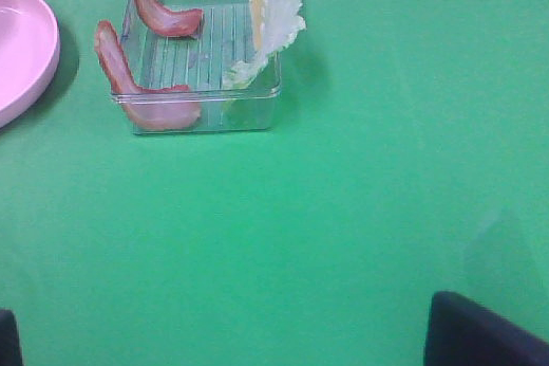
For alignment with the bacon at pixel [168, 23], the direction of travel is left.
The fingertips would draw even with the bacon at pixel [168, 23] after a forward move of 43 centimeters.
